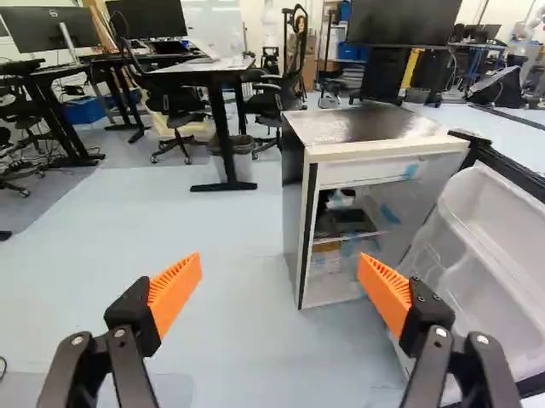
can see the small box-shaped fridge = yes
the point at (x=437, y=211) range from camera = 0.60 m
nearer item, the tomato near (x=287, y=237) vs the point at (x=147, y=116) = no tomato in view
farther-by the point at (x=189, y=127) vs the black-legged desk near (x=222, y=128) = 1.31 m
